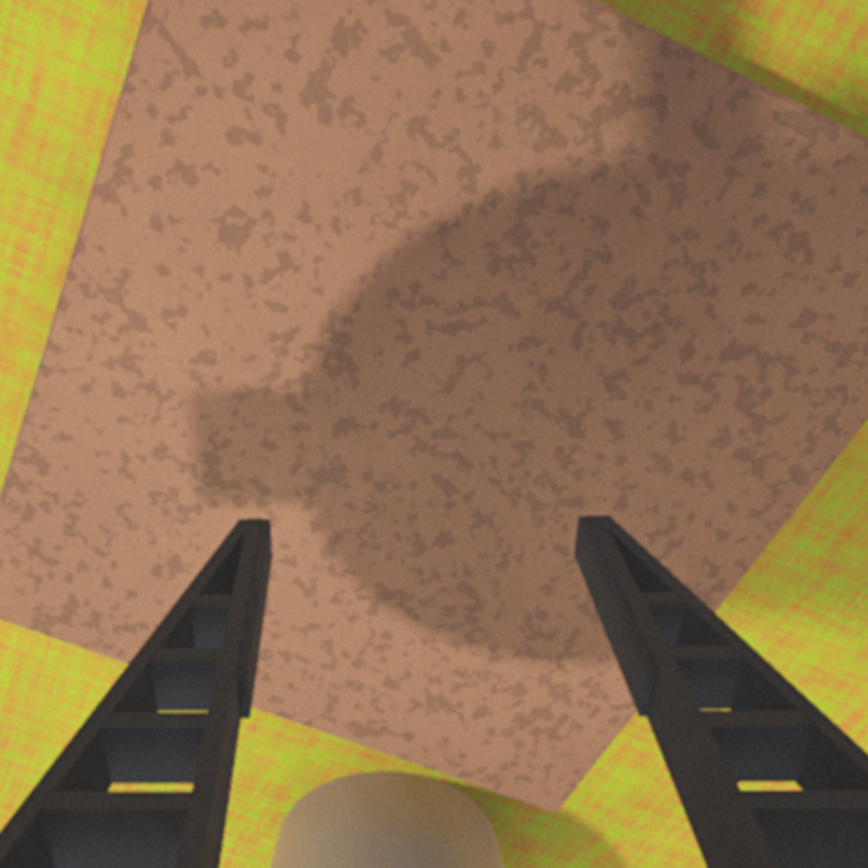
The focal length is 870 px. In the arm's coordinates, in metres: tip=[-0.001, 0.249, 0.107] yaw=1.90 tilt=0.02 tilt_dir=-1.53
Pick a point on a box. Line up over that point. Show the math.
Box: at (443, 355)
Where the gripper would land: (415, 453)
Error right in the picture ≈ 0.004 m
Error up in the picture ≈ 0.018 m
Picture right, in the arm's axes = (cos(yaw), sin(yaw)) = (cos(1.90), sin(1.90)) = (-0.323, 0.946)
Picture up, in the arm's axes = (-sin(yaw), cos(yaw)) = (-0.946, -0.323)
Move = error right * picture right + error up * picture up = 0.004 * (-0.323, 0.946) + 0.018 * (-0.946, -0.323) = (-0.018, -0.002) m
Target = tip + move = (-0.001, 0.249) + (-0.018, -0.002) = (-0.019, 0.247) m
Distance to move = sqrt((-0.018)^2 + (-0.002)^2) = 0.018 m
Lined up already (within 0.02 m)? 0.018 < 0.02, so yes
